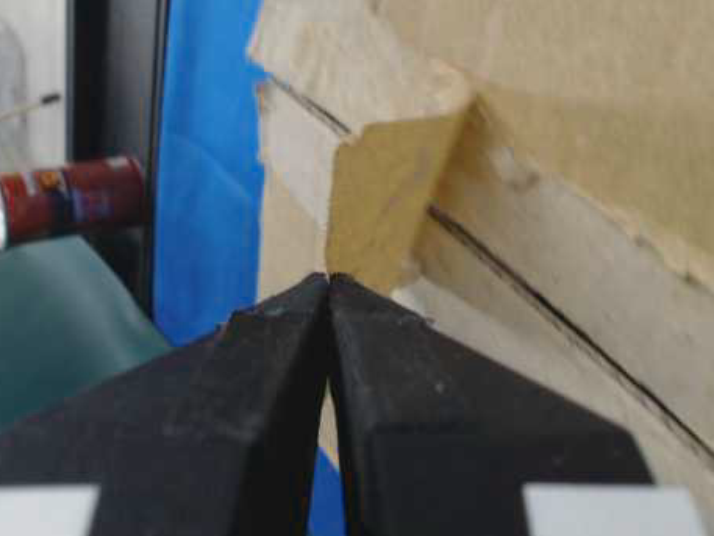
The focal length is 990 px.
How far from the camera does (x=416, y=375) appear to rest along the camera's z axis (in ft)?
0.309

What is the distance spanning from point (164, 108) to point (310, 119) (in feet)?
1.131

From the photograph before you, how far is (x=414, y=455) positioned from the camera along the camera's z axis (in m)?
0.073

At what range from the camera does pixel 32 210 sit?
2.105ft

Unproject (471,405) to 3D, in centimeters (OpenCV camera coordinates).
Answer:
(1.0, 1.2, 8.4)

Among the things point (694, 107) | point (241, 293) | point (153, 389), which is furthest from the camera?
point (241, 293)

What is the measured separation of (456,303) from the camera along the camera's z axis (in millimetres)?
202

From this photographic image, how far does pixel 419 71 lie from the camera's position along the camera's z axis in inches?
7.87

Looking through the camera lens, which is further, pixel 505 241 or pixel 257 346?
pixel 505 241

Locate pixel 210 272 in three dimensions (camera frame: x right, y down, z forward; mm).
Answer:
(-84, 3, 564)

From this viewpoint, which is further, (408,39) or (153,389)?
(408,39)

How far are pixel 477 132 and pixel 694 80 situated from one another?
0.168ft

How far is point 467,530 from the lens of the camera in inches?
2.64

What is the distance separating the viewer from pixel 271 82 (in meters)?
0.259

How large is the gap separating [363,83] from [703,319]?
9.9 centimetres

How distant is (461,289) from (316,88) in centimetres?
6.8

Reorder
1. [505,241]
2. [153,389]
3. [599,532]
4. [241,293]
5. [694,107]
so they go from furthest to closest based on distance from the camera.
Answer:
[241,293] → [505,241] → [694,107] → [153,389] → [599,532]

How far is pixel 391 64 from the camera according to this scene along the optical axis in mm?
208

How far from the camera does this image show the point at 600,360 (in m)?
0.167

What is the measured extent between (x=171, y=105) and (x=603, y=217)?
1.417 feet

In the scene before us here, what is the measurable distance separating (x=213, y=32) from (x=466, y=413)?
43.4cm

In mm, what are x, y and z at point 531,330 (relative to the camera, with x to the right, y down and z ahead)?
(32, 11, 181)

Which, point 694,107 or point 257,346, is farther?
point 694,107
